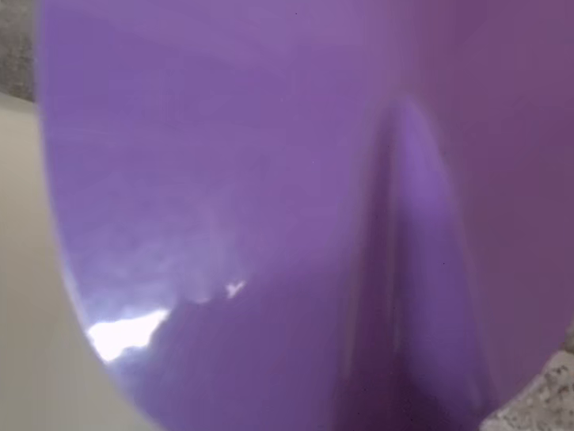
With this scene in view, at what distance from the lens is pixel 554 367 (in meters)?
0.113

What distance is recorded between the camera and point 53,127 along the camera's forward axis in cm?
5.9

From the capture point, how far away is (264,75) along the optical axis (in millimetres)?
54

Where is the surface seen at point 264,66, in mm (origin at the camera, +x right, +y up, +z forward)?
(-2, 14, 54)

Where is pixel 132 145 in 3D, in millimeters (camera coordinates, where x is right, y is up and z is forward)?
(-15, 7, 58)

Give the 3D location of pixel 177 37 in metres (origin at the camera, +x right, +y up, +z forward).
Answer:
(-0.010, 0.016, 0.054)

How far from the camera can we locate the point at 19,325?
0.119 metres

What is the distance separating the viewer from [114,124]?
5.8 cm

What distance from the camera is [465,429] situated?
6.6 cm

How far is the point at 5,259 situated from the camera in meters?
0.116

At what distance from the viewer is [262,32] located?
53mm

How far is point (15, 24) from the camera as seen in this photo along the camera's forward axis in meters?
0.243
